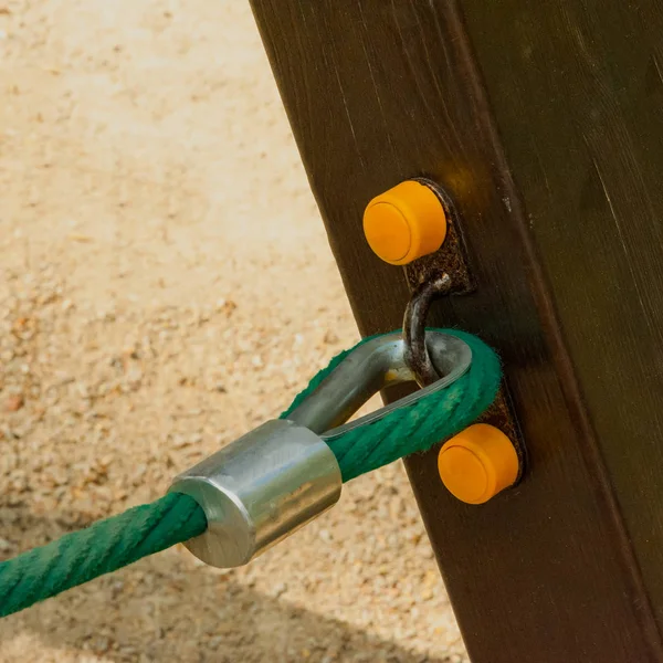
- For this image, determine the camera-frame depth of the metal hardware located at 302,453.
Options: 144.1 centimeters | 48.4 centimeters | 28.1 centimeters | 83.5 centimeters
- 48.4 centimeters
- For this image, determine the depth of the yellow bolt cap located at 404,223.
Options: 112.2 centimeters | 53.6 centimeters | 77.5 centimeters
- 53.6 centimeters
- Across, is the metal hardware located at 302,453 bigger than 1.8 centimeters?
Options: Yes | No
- Yes
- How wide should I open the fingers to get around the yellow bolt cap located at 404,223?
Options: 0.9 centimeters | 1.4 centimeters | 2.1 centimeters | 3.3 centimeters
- 3.3 centimeters
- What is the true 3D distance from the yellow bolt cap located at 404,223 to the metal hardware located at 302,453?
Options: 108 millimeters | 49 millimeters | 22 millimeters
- 108 millimeters
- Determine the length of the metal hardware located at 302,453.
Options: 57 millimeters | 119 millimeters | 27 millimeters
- 119 millimeters
